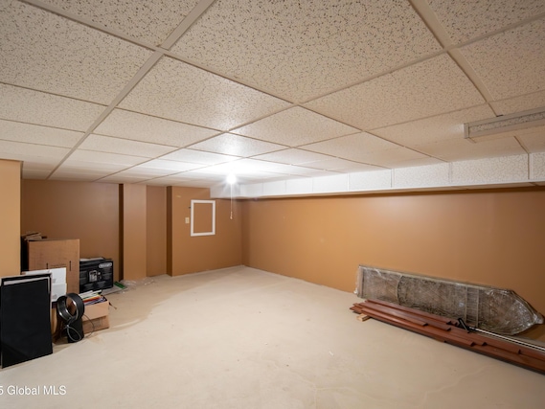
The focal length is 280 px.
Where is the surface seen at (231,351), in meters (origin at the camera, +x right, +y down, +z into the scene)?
(-0.45, 1.62, 3.06)

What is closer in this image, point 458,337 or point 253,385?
point 253,385

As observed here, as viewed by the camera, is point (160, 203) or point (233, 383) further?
point (160, 203)

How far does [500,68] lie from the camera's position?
3.78ft

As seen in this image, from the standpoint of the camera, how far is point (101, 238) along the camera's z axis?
571cm

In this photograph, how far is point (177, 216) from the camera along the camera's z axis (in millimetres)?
6382

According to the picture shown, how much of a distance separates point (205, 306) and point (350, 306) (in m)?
2.33

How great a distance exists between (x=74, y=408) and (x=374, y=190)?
4.11 meters

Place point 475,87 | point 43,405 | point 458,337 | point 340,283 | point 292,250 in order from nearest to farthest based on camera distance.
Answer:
point 475,87
point 43,405
point 458,337
point 340,283
point 292,250

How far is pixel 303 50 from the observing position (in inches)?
40.4

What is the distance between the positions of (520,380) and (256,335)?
2.66 metres

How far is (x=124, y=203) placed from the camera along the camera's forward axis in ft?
19.0

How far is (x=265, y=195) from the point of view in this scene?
19.2 ft

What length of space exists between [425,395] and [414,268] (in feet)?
7.36

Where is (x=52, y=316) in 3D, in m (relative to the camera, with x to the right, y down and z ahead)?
(-2.61, 1.33, 3.30)

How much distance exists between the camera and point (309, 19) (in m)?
0.86

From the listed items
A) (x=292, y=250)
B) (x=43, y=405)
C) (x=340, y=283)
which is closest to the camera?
(x=43, y=405)

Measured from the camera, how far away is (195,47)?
1006 mm

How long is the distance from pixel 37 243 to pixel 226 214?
3.99 m

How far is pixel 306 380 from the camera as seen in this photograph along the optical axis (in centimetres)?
252

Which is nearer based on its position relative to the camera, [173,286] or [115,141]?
[115,141]

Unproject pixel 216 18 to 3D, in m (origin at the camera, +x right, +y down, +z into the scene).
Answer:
(-0.17, -0.57, 0.85)

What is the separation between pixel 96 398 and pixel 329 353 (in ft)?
7.13
